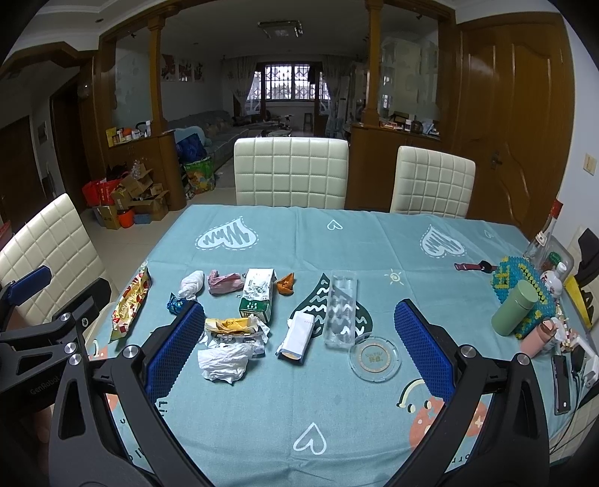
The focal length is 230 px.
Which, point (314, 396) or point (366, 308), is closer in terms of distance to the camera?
point (314, 396)

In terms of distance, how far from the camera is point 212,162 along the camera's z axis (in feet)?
8.774

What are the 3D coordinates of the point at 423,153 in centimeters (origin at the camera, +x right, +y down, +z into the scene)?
(47.4, -33.4, 74.5)

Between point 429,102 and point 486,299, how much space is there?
2.197m

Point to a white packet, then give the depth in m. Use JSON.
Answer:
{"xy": [296, 336], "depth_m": 0.334}

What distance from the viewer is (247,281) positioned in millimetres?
416

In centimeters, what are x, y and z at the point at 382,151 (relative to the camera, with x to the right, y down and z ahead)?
(74.5, -79.5, 186.5)

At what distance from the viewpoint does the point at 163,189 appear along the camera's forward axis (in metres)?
2.120

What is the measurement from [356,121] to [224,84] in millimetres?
3468

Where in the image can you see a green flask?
(514, 306)

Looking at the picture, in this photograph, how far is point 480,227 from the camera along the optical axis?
0.668 metres

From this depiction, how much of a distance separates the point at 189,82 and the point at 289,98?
258.9 centimetres

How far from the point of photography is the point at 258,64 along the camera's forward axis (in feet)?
14.689

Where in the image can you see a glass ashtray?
[374, 358]

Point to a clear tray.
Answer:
[341, 313]

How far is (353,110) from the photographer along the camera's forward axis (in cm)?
437.2

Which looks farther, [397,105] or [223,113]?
[223,113]

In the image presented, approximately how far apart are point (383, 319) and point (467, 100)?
2.064 m

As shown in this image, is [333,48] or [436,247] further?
[333,48]

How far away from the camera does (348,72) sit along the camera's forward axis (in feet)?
14.556

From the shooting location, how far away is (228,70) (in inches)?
175.73

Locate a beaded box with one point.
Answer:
(504, 281)

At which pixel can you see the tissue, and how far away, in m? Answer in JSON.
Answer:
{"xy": [222, 362], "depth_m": 0.281}
